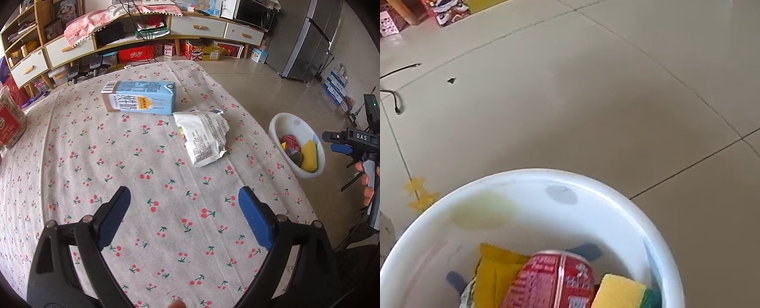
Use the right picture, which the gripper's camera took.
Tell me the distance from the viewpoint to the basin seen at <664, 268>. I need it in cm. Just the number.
17.7

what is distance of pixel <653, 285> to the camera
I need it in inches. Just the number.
7.4

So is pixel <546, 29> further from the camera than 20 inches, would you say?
yes

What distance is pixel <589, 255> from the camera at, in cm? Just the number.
27.5

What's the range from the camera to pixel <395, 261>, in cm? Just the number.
20.1

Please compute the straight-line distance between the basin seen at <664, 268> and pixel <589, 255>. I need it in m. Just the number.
0.107

